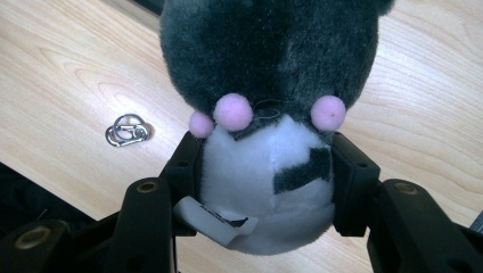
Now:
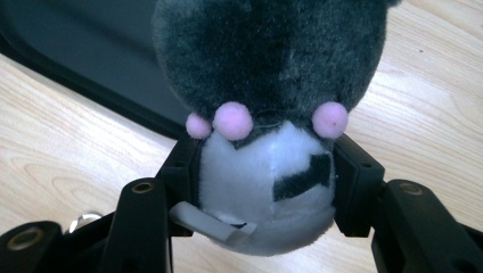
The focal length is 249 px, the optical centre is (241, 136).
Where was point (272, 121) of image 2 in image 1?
moved
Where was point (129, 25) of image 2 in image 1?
out of view
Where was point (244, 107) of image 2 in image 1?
moved
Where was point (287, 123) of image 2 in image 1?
moved
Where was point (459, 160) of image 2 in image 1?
[463, 84]
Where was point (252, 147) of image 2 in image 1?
moved
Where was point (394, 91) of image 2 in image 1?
[410, 17]
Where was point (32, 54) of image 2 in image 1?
out of view
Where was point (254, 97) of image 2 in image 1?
moved
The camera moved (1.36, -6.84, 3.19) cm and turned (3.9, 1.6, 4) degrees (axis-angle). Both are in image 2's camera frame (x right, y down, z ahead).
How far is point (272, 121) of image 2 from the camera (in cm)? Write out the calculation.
Match in image 1: it moved, so can't triangulate
Depth ≈ 7.5 cm
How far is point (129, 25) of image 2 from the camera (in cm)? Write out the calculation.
Match in image 1: out of view, so can't triangulate
Depth ≈ 21.8 cm
